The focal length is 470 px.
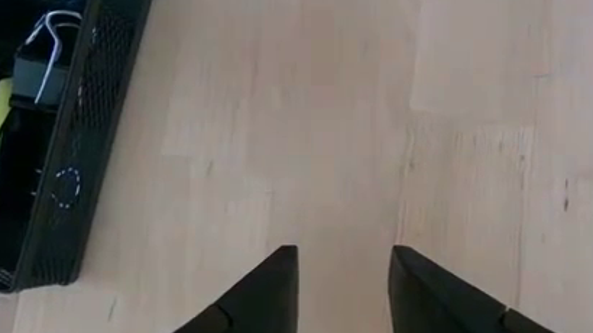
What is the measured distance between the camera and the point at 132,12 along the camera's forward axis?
188mm

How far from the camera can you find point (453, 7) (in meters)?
0.188

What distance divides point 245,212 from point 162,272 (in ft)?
0.129

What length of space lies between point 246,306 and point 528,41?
164mm

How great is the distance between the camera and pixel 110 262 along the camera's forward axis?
0.179 meters

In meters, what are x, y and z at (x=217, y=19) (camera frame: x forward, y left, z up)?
(0.193, 0.032, 0.060)

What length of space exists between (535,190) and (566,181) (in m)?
0.012

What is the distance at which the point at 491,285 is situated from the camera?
0.559 ft

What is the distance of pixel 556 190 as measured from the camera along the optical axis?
0.174 m

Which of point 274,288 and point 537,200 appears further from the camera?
point 537,200

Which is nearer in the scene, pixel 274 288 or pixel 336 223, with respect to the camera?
pixel 274 288

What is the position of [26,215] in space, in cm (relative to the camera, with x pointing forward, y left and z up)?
(18.1, 10.6, -1.9)

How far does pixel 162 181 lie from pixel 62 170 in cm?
3.6

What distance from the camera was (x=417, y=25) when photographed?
18.8 cm

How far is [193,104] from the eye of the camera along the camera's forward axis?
0.616 feet

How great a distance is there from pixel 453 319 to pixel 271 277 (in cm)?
3.3

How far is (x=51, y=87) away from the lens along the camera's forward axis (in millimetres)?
177

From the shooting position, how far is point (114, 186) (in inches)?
7.25

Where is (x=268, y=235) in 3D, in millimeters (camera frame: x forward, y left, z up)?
(178, 11, -26)

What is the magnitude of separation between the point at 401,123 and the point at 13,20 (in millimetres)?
154
